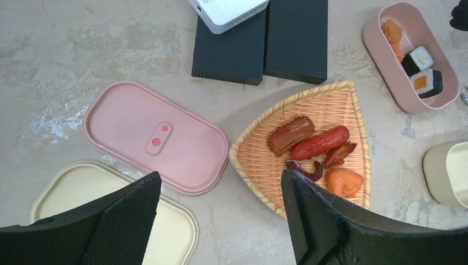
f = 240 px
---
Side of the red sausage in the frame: right.
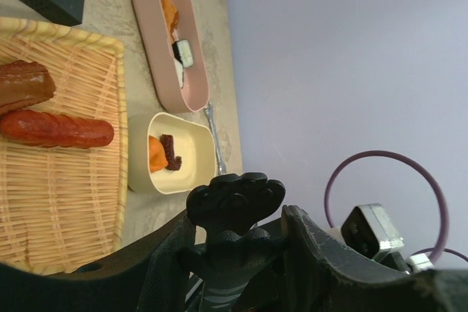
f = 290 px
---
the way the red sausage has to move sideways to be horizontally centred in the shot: right.
